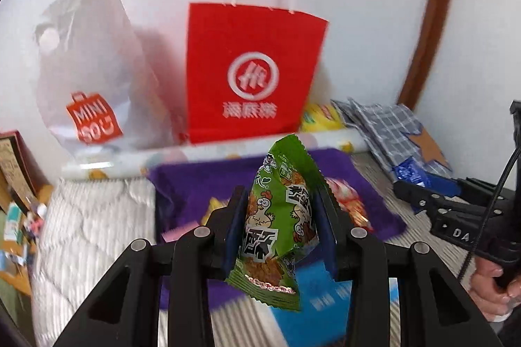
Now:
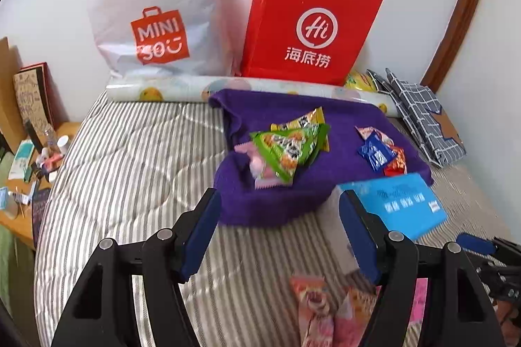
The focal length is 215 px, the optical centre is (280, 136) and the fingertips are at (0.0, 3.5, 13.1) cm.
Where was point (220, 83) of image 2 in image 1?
[156, 158]
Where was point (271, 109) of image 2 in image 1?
[209, 180]
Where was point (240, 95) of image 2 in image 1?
[175, 170]
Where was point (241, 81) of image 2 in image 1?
[177, 152]
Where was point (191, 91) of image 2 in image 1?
[131, 169]
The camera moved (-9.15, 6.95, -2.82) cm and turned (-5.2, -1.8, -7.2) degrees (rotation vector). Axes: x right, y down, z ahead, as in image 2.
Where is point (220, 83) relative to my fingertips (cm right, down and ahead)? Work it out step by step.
Same point in image 1: (156, 158)
Lens distortion: too large to triangulate
Depth ≈ 33.4 cm
Right of the camera ≈ -9.7 cm
Down from the camera ≈ -8.7 cm
From the fingertips = (right, down, depth) − fingertips = (-9.7, -8.7, 33.4) − (0.0, 3.5, 13.1) = (-9.7, -12.2, 20.3) cm
Between the fingers? no
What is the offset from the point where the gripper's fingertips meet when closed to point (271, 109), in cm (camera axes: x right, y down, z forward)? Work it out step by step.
Same point in image 1: (209, 180)
Lens distortion: too large to triangulate
Depth ≈ 36.7 cm
Right of the camera ≈ -1.4 cm
Down from the camera ≈ -4.7 cm
From the fingertips = (right, down, depth) − fingertips = (-1.4, -4.7, 36.7) − (0.0, 3.5, 13.1) = (-1.4, -8.2, 23.6) cm
Between the fingers? no
